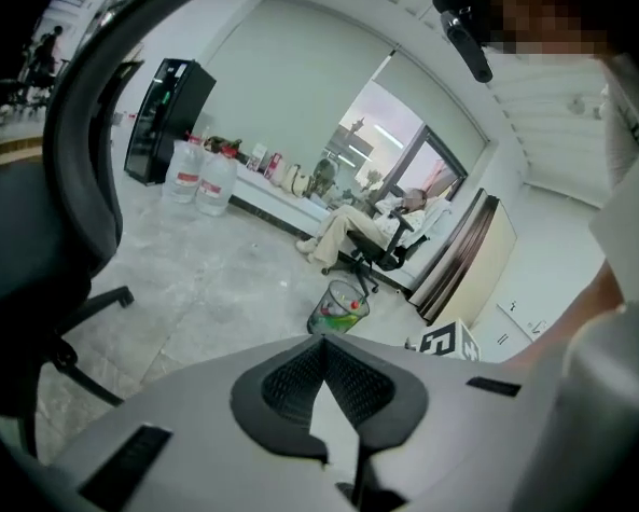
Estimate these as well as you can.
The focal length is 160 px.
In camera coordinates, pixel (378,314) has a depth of 5 feet.
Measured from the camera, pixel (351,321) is 2 feet away.
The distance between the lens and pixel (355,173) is 6 feet.
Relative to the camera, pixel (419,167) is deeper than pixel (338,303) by 4 feet.
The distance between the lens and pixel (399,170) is 6 feet.
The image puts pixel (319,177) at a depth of 6 feet.
